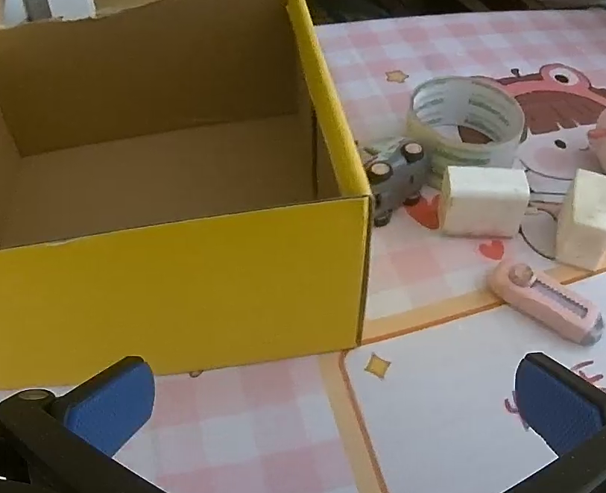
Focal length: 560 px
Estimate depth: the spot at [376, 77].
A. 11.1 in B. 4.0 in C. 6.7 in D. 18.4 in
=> D. 18.4 in
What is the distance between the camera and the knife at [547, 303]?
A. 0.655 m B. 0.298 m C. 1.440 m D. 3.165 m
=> B. 0.298 m
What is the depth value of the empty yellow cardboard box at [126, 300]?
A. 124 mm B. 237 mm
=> B. 237 mm
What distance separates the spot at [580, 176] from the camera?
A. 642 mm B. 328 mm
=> B. 328 mm
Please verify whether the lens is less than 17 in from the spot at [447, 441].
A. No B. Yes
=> B. Yes
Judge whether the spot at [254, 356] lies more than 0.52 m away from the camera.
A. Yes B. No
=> B. No
